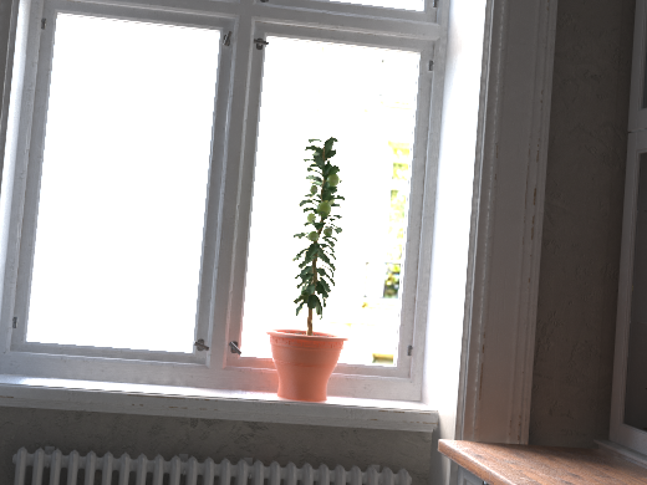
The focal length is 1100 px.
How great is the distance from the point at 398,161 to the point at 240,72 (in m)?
3.89

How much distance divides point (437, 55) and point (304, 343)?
1.06m

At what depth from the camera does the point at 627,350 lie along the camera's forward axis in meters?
3.22

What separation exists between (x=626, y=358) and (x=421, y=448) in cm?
68

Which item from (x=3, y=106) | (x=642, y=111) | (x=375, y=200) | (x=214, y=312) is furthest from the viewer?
(x=375, y=200)

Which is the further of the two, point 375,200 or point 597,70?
point 375,200

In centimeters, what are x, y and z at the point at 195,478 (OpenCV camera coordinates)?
(-37, 68, 322)

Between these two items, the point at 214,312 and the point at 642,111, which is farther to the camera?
the point at 214,312

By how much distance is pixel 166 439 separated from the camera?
10.8ft

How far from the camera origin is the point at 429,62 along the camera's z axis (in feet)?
11.9

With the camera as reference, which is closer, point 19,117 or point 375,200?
point 19,117

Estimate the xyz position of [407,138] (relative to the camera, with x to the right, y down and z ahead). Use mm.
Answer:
(555, -690, 7318)

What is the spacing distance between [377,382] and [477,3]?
1.24 m

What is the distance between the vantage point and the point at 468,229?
3.27 m

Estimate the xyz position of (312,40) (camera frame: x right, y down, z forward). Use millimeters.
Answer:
(-35, -660, 3570)

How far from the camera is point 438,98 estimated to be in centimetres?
362

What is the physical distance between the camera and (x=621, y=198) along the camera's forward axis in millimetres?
3350

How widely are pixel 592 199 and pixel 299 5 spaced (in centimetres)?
111

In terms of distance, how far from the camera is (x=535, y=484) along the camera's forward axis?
2.66 m

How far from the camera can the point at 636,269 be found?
126 inches

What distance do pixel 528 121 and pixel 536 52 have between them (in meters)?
0.20

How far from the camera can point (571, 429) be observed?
10.9 feet

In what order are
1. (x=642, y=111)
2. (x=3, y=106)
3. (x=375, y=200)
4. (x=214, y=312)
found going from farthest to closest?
(x=375, y=200)
(x=214, y=312)
(x=642, y=111)
(x=3, y=106)
